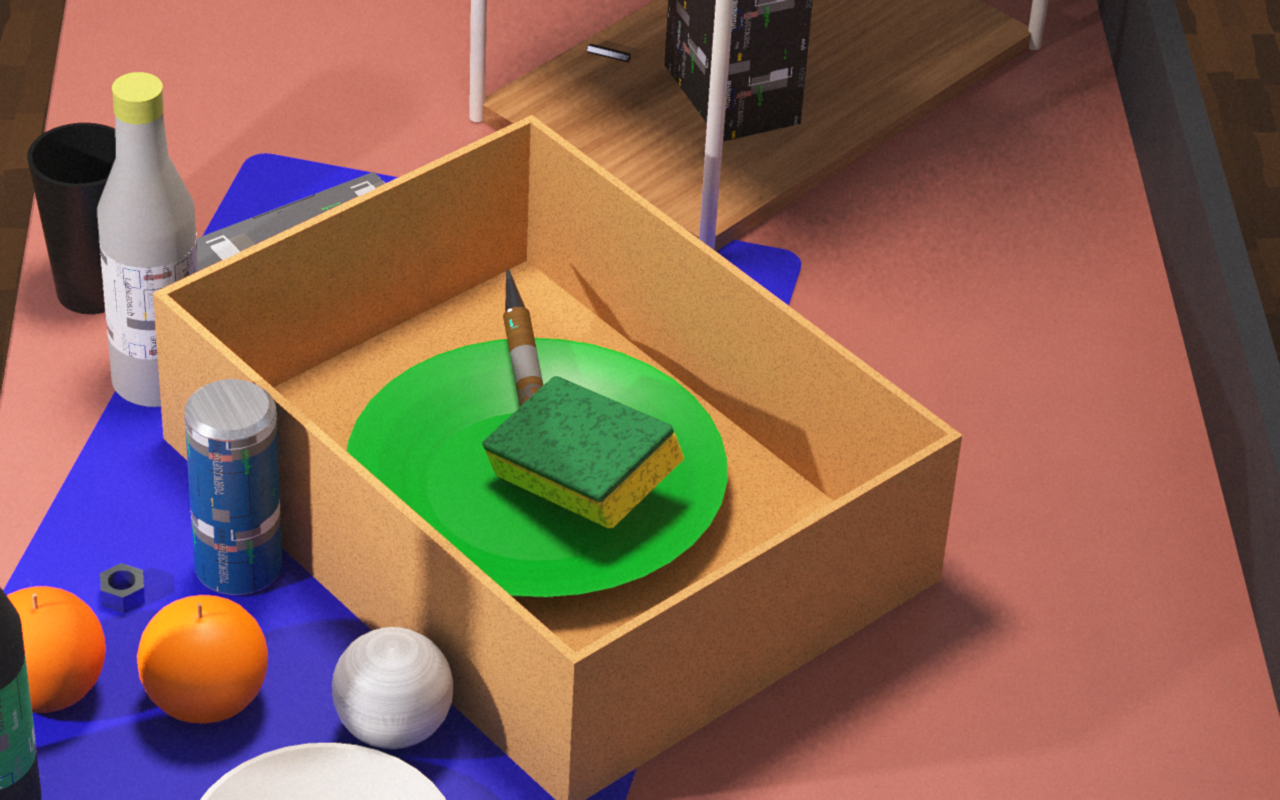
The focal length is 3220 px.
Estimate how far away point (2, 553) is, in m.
1.966
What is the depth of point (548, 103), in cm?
231.1
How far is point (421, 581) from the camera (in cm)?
185.0
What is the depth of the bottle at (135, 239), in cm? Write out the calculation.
Real span ≈ 5.8 cm
Edges: (100, 242), (195, 236)
Apparent span = √((195 − 100)² + (242 − 236)²) = 95 px
Depth = focal length × real span / apparent span = 3220 × 5.8 / 95 = 196.6 cm
